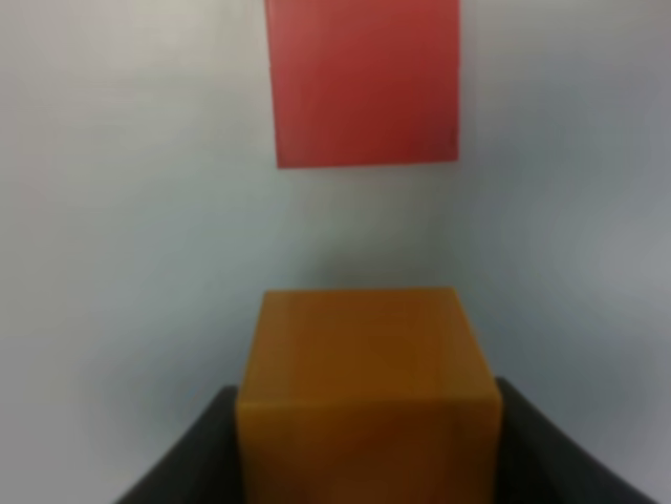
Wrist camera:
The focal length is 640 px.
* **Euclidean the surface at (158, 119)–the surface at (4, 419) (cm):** 10.7
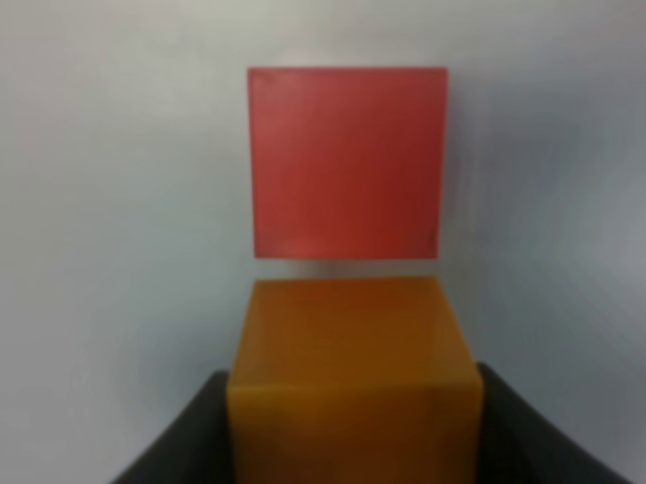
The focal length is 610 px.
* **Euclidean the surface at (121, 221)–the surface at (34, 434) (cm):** 7.9
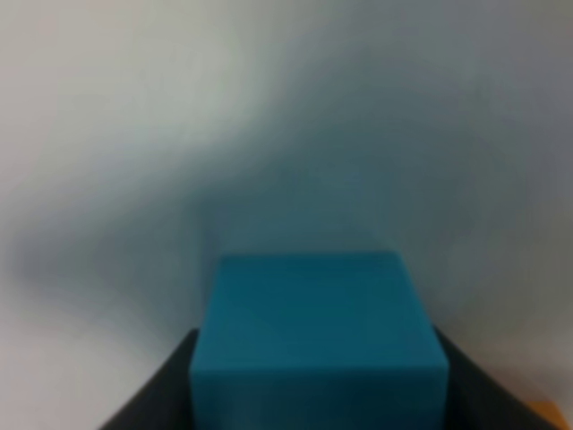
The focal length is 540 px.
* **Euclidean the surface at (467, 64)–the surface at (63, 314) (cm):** 12.5
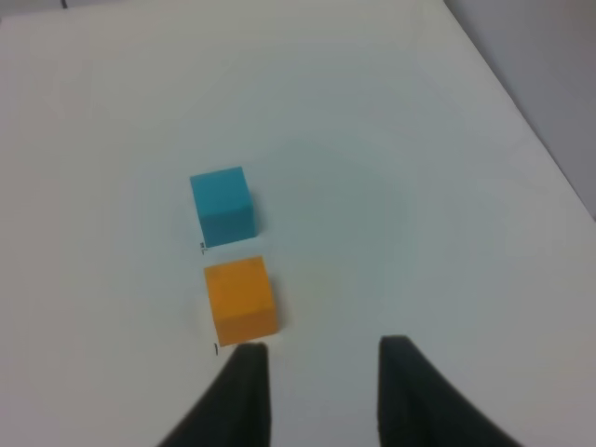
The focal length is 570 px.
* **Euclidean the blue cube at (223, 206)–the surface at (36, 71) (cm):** 30.3
